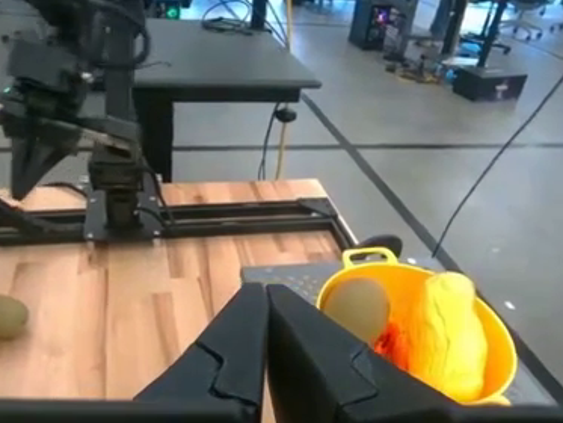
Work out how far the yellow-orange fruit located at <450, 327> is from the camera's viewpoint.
~38.7 centimeters
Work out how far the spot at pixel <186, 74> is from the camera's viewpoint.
~110.9 centimeters
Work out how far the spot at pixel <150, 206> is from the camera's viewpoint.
~83.6 centimeters
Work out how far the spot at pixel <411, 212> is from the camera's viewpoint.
~272.7 centimeters
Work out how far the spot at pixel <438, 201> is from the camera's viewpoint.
~286.6 centimeters
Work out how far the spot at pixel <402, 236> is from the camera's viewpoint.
~251.6 centimeters
